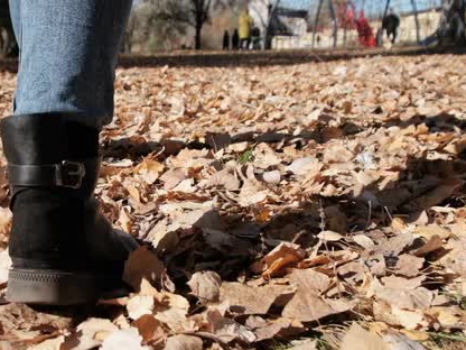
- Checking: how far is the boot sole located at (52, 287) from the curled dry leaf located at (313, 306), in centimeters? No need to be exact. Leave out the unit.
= 26
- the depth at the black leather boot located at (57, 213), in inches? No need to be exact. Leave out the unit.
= 32
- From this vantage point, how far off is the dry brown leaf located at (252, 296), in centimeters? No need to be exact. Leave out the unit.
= 85
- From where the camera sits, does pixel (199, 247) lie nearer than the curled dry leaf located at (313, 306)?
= no
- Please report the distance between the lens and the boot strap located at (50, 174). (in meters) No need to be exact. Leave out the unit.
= 0.80
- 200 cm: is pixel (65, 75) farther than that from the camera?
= no
